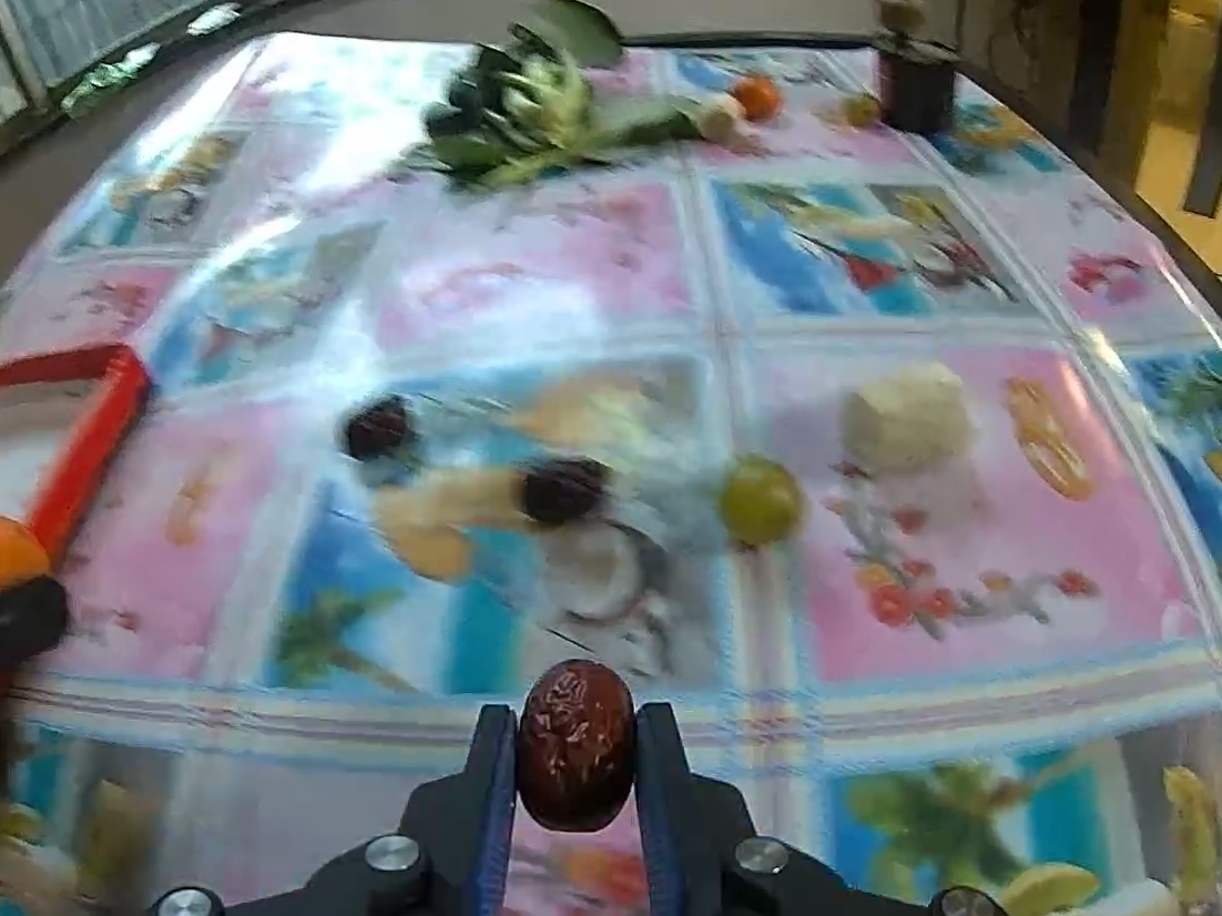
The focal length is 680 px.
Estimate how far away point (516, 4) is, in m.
0.933
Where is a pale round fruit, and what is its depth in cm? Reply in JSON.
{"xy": [759, 498], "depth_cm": 17.1}
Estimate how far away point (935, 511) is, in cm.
17.8
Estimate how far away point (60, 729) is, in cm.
18.2
